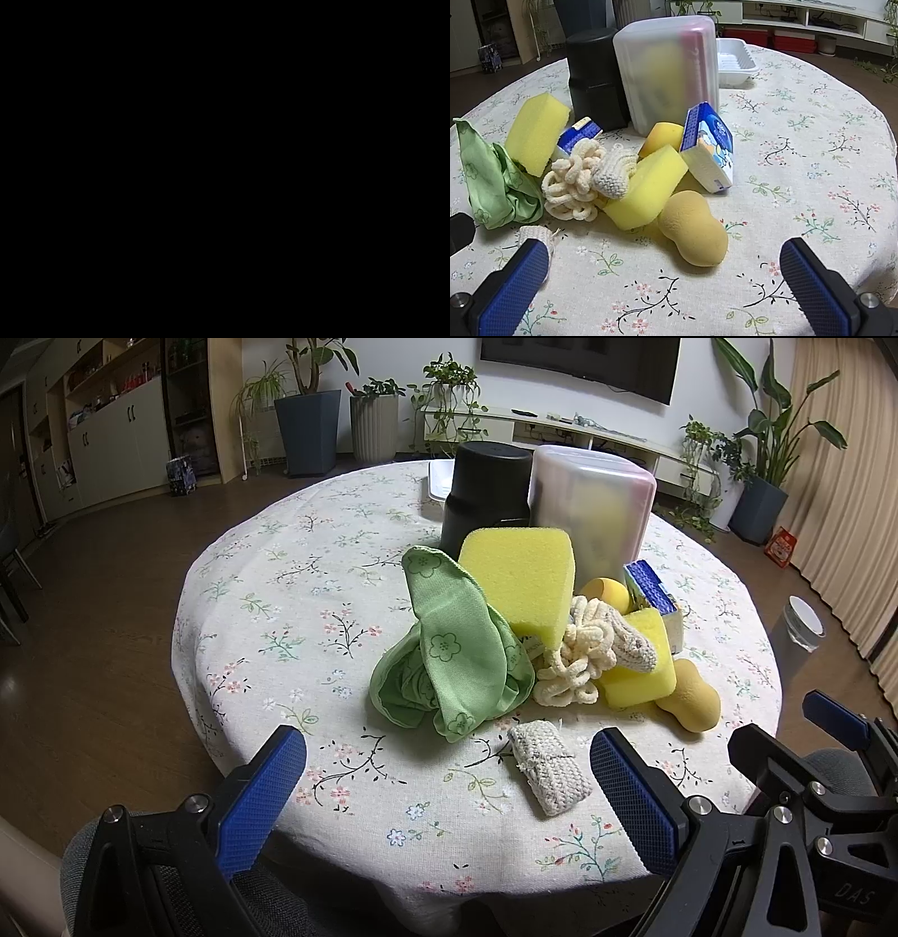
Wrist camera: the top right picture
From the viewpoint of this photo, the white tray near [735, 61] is 499 mm away.
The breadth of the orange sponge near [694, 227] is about 32 mm.
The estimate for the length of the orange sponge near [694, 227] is 56 mm.
